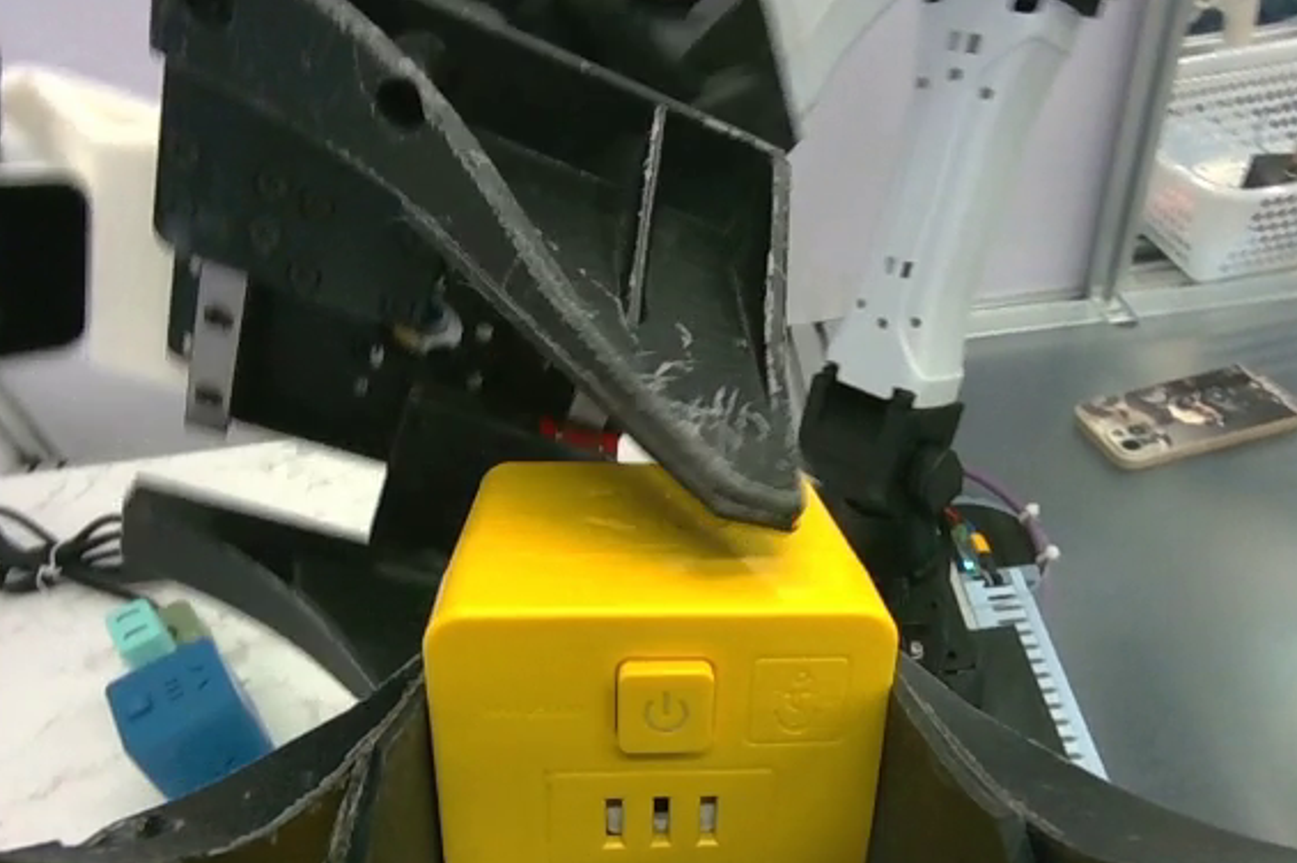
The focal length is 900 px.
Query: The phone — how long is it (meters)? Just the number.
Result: 0.155
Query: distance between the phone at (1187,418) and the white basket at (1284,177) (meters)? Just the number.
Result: 0.311
